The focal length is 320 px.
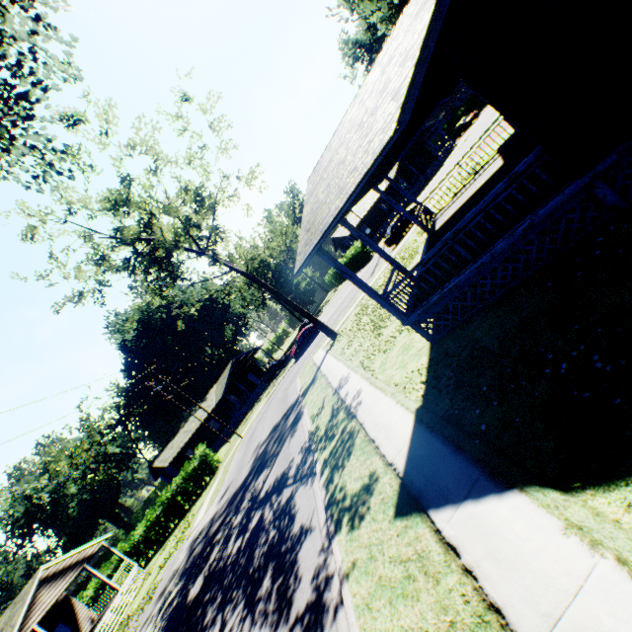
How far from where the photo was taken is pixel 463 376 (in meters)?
6.98

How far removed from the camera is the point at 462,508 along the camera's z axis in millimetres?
4660

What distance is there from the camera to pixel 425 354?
369 inches

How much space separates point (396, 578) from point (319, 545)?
315cm

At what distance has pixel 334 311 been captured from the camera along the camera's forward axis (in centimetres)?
3772

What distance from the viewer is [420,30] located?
23.8 ft

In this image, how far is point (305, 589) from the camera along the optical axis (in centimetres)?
675

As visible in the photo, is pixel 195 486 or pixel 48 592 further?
pixel 195 486

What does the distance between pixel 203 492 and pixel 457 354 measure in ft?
98.3

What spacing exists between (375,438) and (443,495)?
321 cm

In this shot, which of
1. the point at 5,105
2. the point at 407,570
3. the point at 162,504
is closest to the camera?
the point at 407,570

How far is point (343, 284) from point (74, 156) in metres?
41.8

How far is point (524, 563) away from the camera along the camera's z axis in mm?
3512

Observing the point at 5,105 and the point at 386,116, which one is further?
the point at 5,105

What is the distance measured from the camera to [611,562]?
292 cm

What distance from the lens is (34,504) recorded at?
6066 centimetres

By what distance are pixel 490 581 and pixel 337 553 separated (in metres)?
3.63

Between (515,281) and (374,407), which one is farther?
(374,407)

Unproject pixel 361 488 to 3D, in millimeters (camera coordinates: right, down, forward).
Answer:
(1056, 3962, 7266)

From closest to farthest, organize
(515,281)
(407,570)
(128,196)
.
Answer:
(407,570)
(515,281)
(128,196)

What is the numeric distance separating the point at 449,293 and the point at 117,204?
16.7 metres

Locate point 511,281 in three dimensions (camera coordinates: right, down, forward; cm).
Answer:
(473, -83, 766)

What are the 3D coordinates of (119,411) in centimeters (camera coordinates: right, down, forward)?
(-3406, 1656, 5491)
